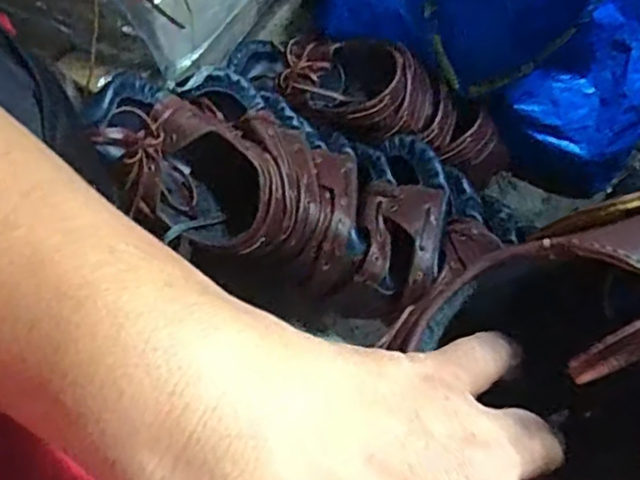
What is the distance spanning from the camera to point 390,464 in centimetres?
16.8

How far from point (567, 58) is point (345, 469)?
0.700 meters

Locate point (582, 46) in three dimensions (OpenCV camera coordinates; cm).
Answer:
(29.3, -21.6, 73.8)

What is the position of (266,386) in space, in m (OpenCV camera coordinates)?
(-0.013, 0.035, 0.161)

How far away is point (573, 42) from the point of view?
28.87 inches

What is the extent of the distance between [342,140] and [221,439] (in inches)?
25.31

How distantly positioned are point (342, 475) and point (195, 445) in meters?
0.037

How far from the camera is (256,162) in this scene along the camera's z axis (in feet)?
2.173

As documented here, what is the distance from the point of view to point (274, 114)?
73.8 centimetres

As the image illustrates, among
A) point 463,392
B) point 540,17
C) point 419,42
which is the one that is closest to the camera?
point 463,392

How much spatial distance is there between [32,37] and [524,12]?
0.504 meters

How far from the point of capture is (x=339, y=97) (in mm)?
785

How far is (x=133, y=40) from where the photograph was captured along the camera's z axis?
0.661 meters

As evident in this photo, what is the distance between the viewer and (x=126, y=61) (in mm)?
673

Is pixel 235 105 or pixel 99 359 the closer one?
pixel 99 359

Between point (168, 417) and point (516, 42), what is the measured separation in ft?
2.194

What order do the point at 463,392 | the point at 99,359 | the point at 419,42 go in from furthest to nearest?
the point at 419,42 > the point at 463,392 > the point at 99,359

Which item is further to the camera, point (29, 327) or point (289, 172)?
point (289, 172)

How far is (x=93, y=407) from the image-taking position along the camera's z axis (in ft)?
0.488

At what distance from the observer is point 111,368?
0.151m

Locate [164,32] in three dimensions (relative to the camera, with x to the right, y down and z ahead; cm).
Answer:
(-14.9, -19.9, 63.5)
